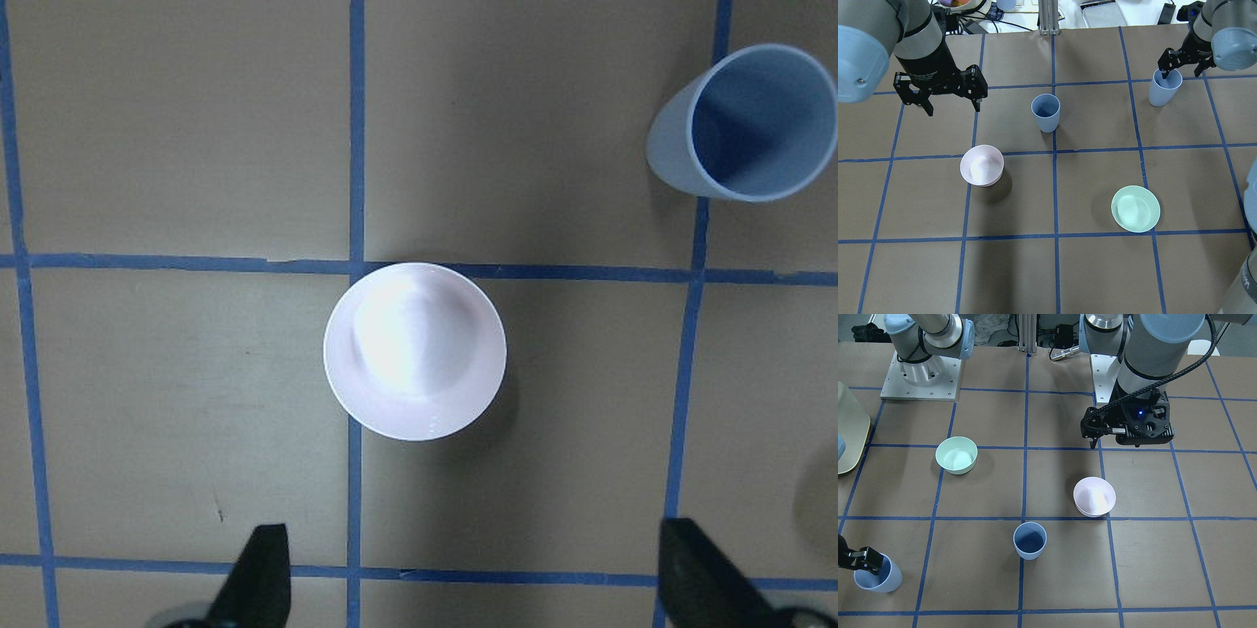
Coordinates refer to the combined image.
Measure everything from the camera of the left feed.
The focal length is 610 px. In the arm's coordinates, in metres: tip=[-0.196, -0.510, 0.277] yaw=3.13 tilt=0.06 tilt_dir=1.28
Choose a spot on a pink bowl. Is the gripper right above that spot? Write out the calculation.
Pink bowl: pixel (415, 351)
Spot straight below the gripper: (447, 333)
Offset right in the picture ≈ -0.023 m
Offset up in the picture ≈ -0.013 m
Picture right, in the arm's axes = (cos(yaw), sin(yaw)) = (cos(3.13), sin(3.13)) = (-1.000, 0.012)
Picture up, in the arm's axes = (-sin(yaw), cos(yaw)) = (-0.012, -1.000)
Move = offset right * picture right + offset up * picture up = -0.023 * (-1.000, 0.012) + (-0.013) * (-0.012, -1.000) = (0.023, 0.013) m
New position = tip + move = (-0.196, -0.510) + (0.023, 0.013) = (-0.173, -0.497) m
Length of the move = sqrt(0.023^2 + 0.013^2) = 0.026 m
Lined up (within 0.02 m)? 0.026 >= 0.02, so no
